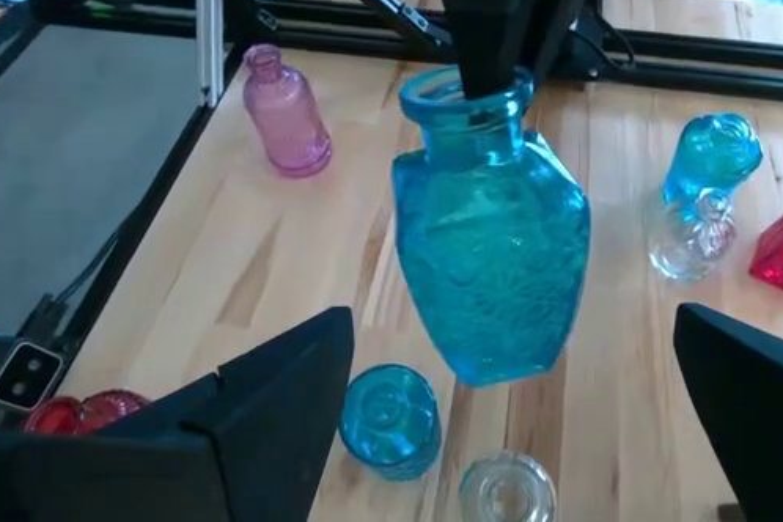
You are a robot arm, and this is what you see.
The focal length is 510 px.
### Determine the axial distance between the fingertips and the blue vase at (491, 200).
5.6 cm

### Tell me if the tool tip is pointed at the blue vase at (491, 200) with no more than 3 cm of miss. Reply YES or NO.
YES

